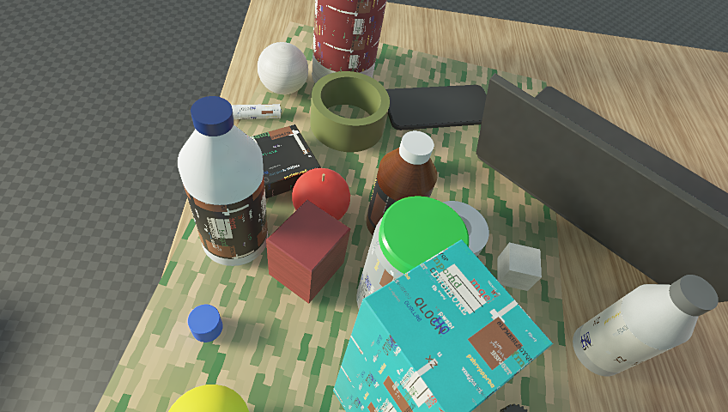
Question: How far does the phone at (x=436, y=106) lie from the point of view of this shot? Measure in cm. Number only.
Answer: 64.5

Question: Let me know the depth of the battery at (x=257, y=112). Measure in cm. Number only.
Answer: 58.4

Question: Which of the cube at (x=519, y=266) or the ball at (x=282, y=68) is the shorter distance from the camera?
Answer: cube

